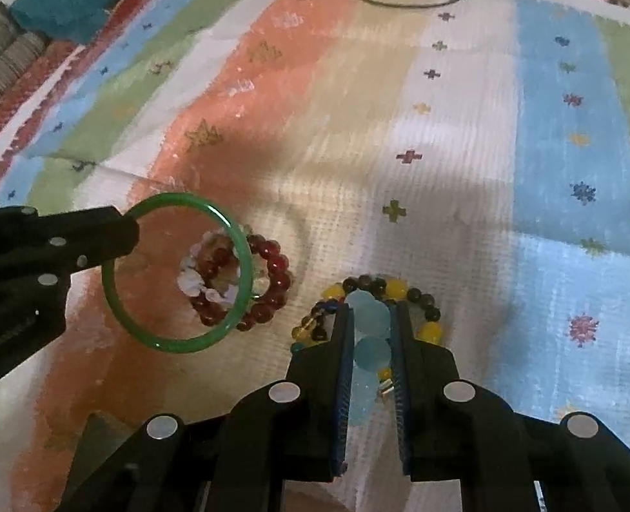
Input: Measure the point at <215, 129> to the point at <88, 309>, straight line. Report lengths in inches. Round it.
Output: roughly 8 inches
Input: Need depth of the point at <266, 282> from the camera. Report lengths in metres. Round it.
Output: roughly 0.28 metres
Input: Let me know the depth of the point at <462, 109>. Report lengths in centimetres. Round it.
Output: roughly 32 centimetres
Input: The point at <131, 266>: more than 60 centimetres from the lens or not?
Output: no
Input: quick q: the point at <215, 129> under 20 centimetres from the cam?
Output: no
